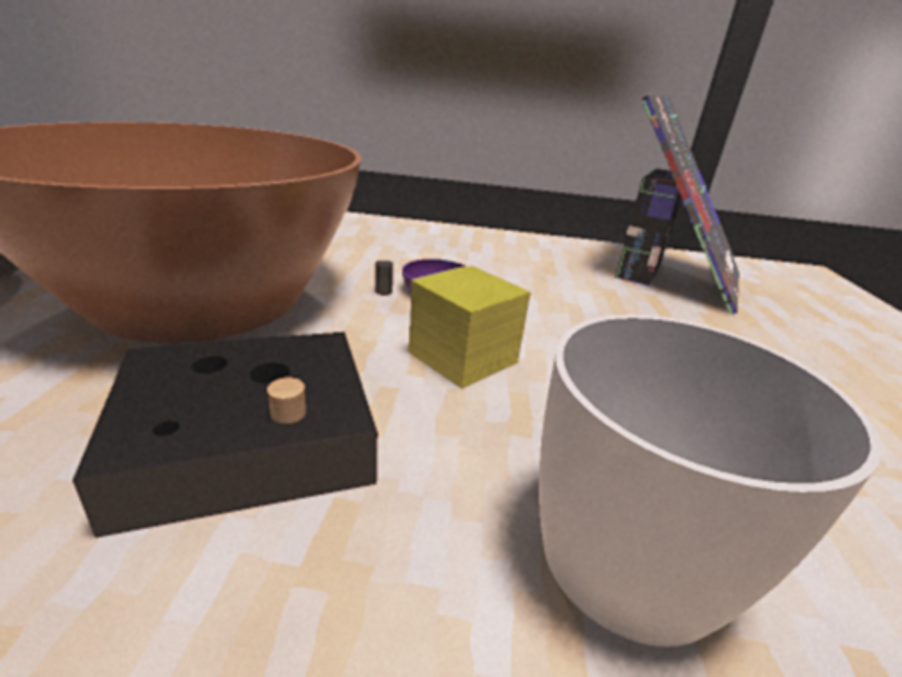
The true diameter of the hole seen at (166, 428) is 0.4 inches.
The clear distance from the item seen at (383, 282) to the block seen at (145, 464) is 4.4 inches.
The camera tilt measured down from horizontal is 29°.
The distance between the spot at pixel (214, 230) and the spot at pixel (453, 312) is 4.9 inches.
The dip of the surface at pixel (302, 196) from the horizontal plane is 78°.
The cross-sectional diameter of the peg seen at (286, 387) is 0.5 inches.
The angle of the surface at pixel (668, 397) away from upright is 5°.
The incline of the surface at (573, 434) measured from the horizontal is 89°.
